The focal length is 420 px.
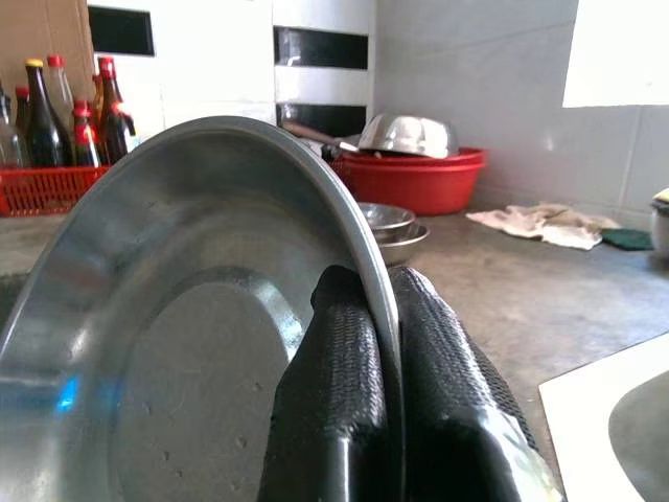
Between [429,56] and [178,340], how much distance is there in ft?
3.380

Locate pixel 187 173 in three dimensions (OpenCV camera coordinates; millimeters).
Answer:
(-52, -26, 151)

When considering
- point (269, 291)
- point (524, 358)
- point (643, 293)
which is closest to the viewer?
point (269, 291)

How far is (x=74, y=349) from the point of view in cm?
17.5

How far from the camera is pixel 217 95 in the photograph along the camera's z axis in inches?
42.54

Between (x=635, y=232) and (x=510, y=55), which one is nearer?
(x=635, y=232)

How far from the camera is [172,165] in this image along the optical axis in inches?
5.86

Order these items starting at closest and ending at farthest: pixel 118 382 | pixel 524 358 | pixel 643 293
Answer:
pixel 118 382 < pixel 524 358 < pixel 643 293

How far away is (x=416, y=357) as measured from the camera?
6.8 centimetres

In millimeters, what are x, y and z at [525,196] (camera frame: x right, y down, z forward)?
(383, -98, 842)

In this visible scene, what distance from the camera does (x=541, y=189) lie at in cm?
80.8

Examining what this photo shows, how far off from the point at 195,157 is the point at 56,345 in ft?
0.330

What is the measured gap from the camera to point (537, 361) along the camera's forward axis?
1.039 feet

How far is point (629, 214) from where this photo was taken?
0.672 m

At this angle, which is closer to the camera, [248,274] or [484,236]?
[248,274]

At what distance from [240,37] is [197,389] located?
1.098 metres

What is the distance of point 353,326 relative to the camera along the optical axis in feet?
0.232

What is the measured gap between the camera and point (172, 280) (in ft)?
0.561

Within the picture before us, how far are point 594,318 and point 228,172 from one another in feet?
1.243

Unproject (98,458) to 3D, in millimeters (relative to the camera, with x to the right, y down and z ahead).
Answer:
(-89, 81, 161)

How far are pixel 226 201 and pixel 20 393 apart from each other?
10.8 centimetres

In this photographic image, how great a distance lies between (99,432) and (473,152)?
86.9 centimetres

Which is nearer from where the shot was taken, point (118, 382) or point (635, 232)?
point (118, 382)
